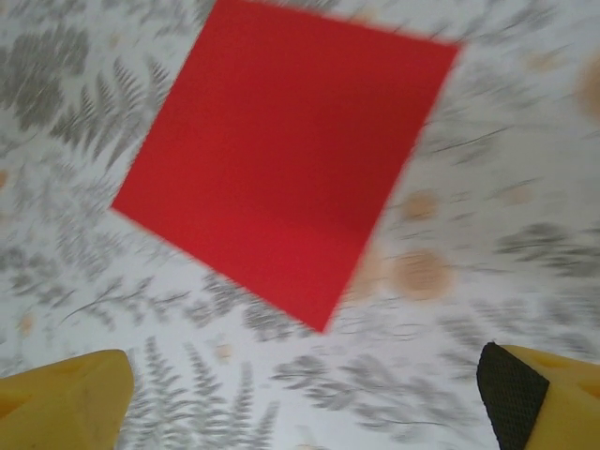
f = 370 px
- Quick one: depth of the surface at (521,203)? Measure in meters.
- around 0.190 meters
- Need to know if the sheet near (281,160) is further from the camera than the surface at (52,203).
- no
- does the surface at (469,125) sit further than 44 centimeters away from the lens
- no
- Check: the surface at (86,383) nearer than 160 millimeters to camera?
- yes
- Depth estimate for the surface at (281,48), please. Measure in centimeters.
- around 25.5 centimeters
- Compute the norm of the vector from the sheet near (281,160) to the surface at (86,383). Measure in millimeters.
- around 183 millimeters
